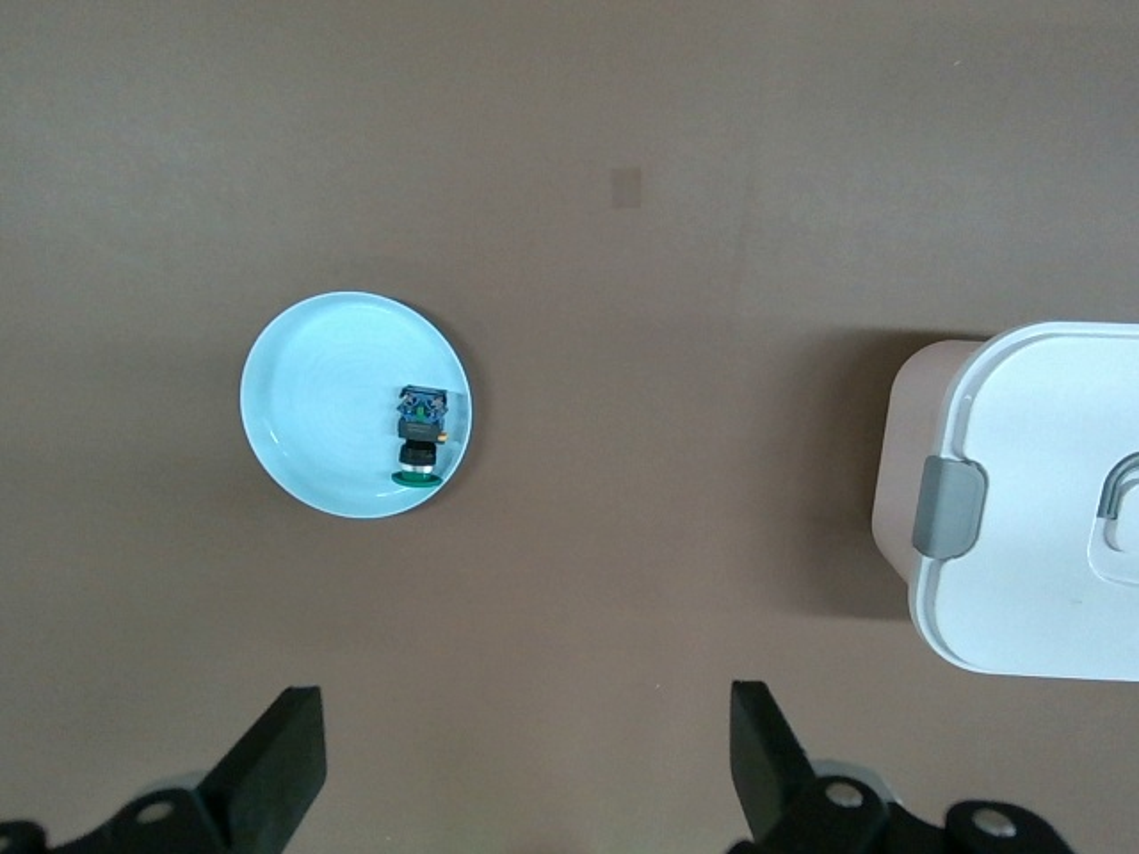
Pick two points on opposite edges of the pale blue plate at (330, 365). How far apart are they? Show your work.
Physical size ≈ 18.4 cm
Edges: (356, 292), (356, 516)
Apparent size = 516 - 292 = 224 px
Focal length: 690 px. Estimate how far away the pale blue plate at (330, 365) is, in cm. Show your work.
Distance = focal length × physical size / apparent size = 690 × 18.4 / 224 = 56.7 cm
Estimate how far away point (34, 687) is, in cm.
62.7
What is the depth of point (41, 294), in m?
0.549
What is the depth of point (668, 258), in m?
0.546
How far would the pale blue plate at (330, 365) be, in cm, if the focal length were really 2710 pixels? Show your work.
Distance = focal length × physical size / apparent size = 2710 × 18.4 / 224 = 222.6 cm
